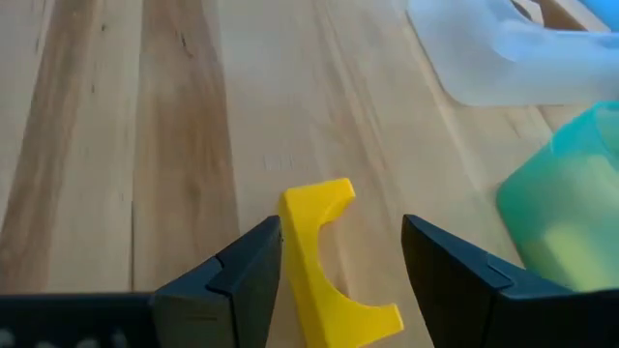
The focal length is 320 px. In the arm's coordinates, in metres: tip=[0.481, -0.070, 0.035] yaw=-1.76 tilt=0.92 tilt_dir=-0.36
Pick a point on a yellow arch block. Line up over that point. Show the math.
Yellow arch block: at (342, 324)
Going straight down, the gripper lands at: (319, 261)
Gap right in the image ~ 0.002 m
Gap up in the image ~ -0.029 m
Image right, in the arm's axes = (cos(yaw), sin(yaw)) = (cos(-1.76), sin(-1.76)) = (-0.188, -0.982)
Image up, in the arm's axes = (-sin(yaw), cos(yaw)) = (0.982, -0.188)
Move = gap right * image right + gap up * image up = 0.002 * (-0.188, -0.982) + (-0.029) * (0.982, -0.188) = (-0.029, 0.003) m
Goal = tip + move = (0.481, -0.070) + (-0.029, 0.003) = (0.452, -0.067) m
Length of the move = sqrt((-0.029)**2 + 0.003**2) = 0.029 m
Lined up before moving (within 0.02 m)? 0.029 >= 0.02, so no
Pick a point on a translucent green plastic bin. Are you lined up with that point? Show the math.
Translucent green plastic bin: at (557, 197)
Going straight down, the gripper lands at: (319, 261)
Gap right in the image ~ 0.104 m
Gap up in the image ~ 0.024 m
Image right, in the arm's axes = (cos(yaw), sin(yaw)) = (cos(-1.76), sin(-1.76)) = (-0.188, -0.982)
Image up, in the arm's axes = (-sin(yaw), cos(yaw)) = (0.982, -0.188)
Move = gap right * image right + gap up * image up = 0.104 * (-0.188, -0.982) + 0.024 * (0.982, -0.188) = (0.004, -0.107) m
Goal = tip + move = (0.481, -0.070) + (0.004, -0.107) = (0.485, -0.177) m
Length of the move = sqrt(0.004**2 + (-0.107)**2) = 0.107 m
Lined up (within 0.02 m)? 0.107 >= 0.02, so no
